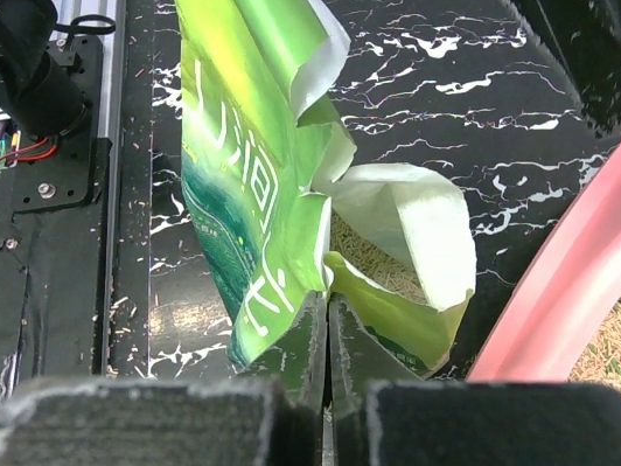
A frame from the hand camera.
How far does the camera sit from the spot at (39, 325)?
Close to 37.7 cm.
In this picture, how far from the camera is the spot at (297, 53)?
About 11.8 cm.
What distance is the spot at (490, 282) from the camera at?
Depth: 35.3 cm.
Is the spot at (225, 25) further back in the scene than the spot at (353, 32)?
no
Checking: how far is the spot at (497, 241) from my camera right now?
Looks like 36.6 cm.
What's the distance to the spot at (78, 384) from the camera position?
3.6 cm from the camera.
